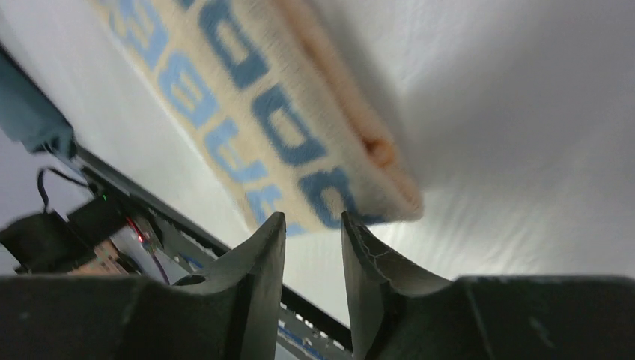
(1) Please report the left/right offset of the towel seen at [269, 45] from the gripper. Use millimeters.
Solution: 16 millimeters left
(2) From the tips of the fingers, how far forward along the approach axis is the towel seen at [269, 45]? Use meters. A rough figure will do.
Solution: 0.04 meters
